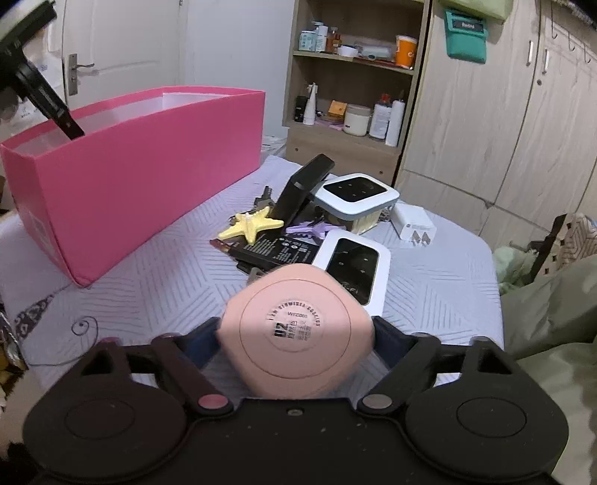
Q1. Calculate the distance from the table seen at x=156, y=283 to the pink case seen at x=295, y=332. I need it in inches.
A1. 4.6 in

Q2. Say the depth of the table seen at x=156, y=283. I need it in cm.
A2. 17.7 cm

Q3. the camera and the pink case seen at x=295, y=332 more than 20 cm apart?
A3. no

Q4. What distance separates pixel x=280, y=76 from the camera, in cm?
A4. 123.6 cm

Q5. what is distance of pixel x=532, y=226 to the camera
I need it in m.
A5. 0.788 m

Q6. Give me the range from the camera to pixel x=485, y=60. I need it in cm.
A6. 56.6 cm

